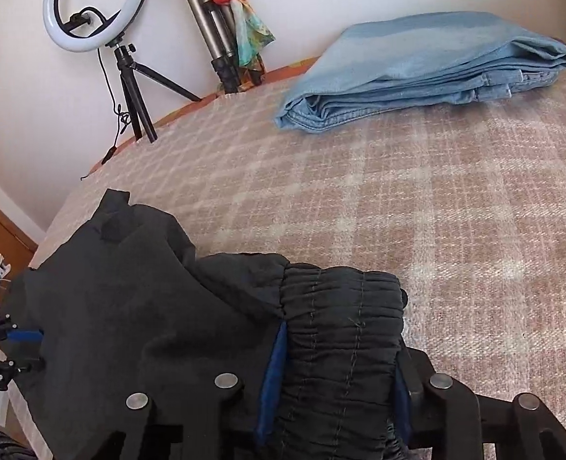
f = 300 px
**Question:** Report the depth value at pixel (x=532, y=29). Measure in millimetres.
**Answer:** Approximately 262 millimetres

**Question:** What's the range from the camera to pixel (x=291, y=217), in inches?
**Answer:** Approximately 8.2 inches

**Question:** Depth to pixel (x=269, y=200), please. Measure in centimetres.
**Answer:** Approximately 23.1 centimetres

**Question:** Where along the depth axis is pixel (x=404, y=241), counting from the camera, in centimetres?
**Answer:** Approximately 15.7 centimetres

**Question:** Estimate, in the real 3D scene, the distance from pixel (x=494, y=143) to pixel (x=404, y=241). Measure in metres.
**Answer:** Approximately 0.105 metres

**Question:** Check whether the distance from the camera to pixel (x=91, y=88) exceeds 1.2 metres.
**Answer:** No

